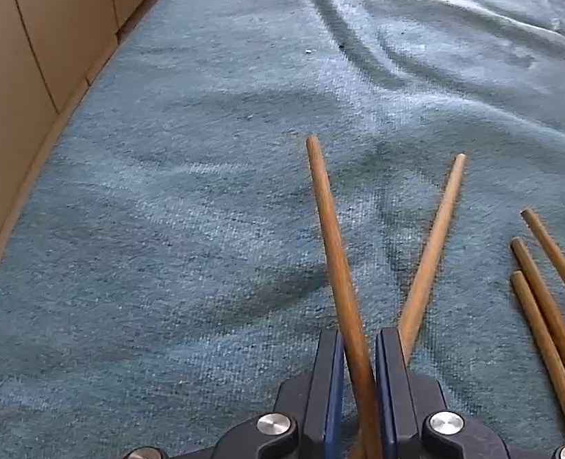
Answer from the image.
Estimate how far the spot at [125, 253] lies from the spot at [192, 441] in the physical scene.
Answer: 0.069 m
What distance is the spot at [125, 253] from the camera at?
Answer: 0.146 m
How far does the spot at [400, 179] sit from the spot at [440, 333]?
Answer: 0.067 m
